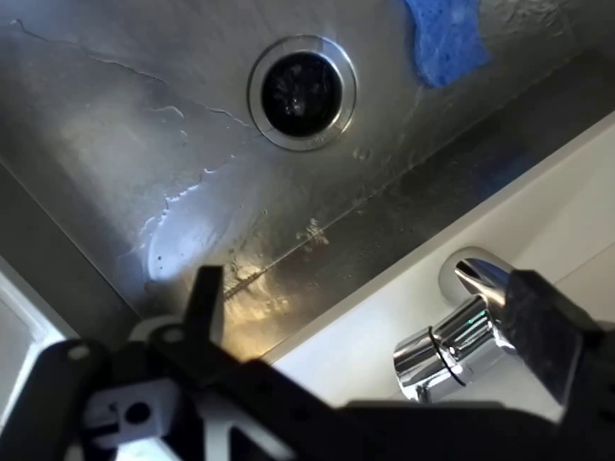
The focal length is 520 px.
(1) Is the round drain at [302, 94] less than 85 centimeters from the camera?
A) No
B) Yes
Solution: B)
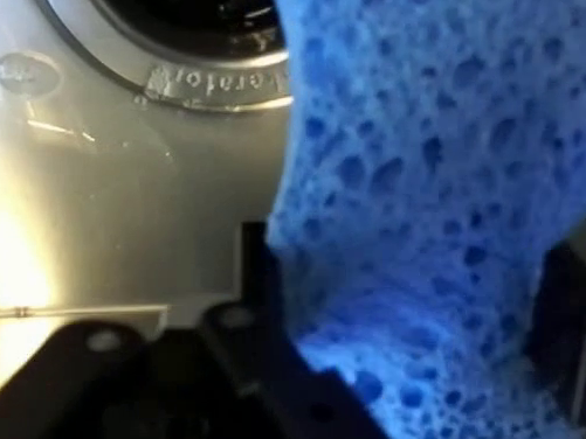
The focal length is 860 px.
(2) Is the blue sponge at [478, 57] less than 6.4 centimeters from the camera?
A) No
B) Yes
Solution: A)
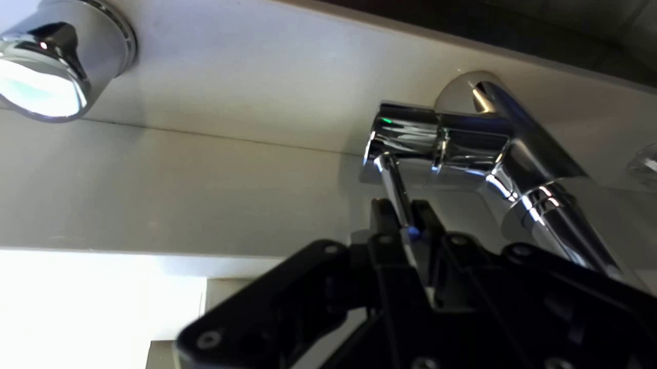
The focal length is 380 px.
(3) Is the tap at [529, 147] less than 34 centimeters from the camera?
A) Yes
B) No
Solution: A)
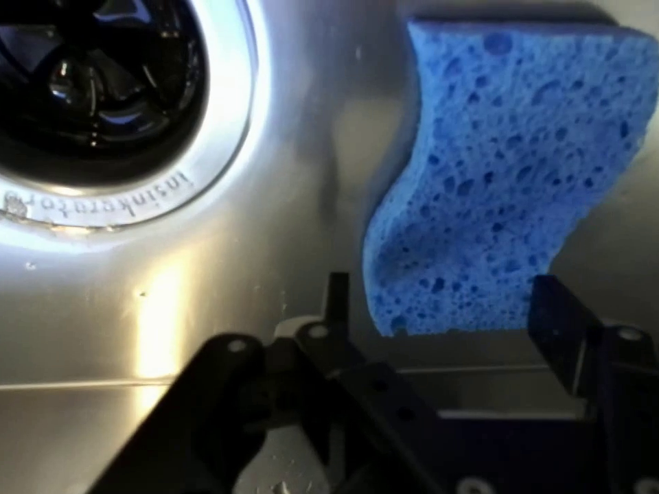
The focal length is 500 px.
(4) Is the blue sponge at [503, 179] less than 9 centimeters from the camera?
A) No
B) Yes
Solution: A)
